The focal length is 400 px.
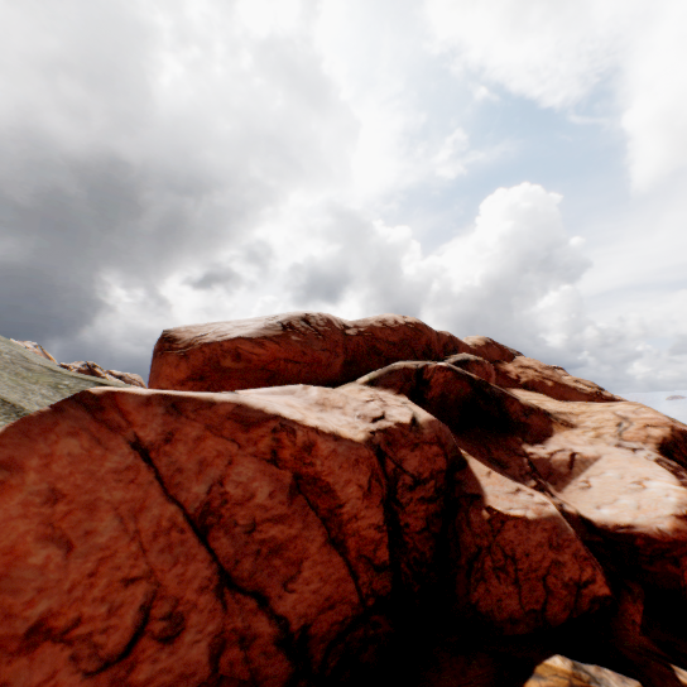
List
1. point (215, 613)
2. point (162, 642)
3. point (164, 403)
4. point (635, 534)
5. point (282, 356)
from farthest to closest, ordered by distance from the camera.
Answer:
point (282, 356) > point (635, 534) > point (164, 403) > point (215, 613) > point (162, 642)

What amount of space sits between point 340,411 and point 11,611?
39.4 feet

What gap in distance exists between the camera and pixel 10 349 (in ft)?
233

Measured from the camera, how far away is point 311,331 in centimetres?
2679

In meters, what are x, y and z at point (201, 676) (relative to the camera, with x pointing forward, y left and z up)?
(10.66, 3.69, -8.75)

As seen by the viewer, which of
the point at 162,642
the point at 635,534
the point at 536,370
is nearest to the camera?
the point at 162,642

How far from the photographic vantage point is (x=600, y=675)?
414 inches

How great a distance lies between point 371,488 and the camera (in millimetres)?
15049

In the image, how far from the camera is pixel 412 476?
53.6ft

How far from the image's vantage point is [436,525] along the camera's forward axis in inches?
623

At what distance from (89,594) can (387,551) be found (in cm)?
934

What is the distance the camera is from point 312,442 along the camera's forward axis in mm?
14059

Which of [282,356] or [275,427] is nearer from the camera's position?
[275,427]

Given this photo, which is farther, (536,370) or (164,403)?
(536,370)

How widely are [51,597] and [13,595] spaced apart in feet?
2.28

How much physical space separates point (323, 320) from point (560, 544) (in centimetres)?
1945

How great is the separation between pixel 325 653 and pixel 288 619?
6.36 ft

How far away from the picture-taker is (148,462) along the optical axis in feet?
38.0

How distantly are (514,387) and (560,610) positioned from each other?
2183 cm

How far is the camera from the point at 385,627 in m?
14.4

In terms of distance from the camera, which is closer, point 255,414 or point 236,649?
point 236,649

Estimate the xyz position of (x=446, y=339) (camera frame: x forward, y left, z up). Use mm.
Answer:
(31993, -8345, 269)

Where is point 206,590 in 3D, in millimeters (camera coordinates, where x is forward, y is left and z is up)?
(11385, 3785, -6920)
